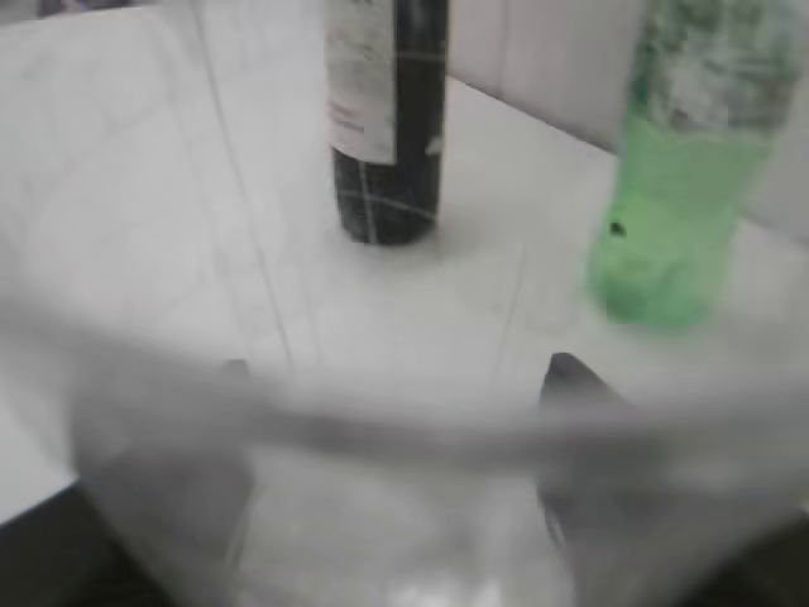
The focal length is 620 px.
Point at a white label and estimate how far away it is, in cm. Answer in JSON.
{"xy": [360, 25], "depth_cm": 26.2}
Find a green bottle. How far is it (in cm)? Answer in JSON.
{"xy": [717, 62], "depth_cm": 20.9}
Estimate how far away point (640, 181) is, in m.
0.252
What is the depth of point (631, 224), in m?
0.267
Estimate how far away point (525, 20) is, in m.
0.469
